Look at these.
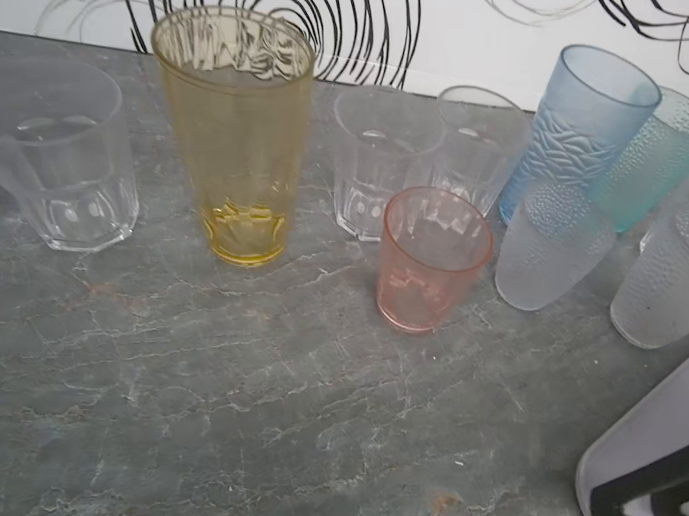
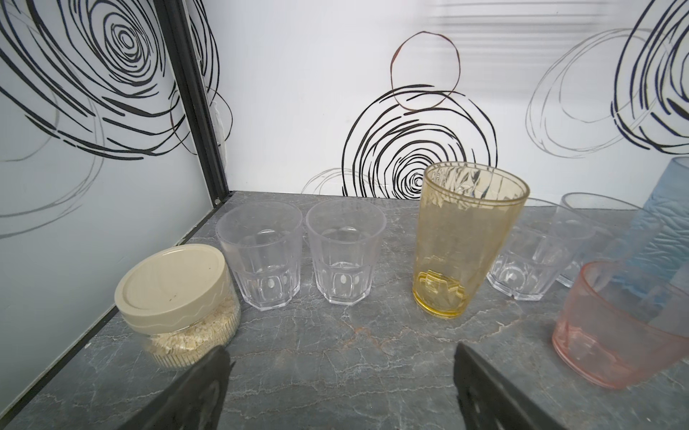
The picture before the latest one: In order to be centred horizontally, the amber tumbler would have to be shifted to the right.
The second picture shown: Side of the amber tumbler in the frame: right.
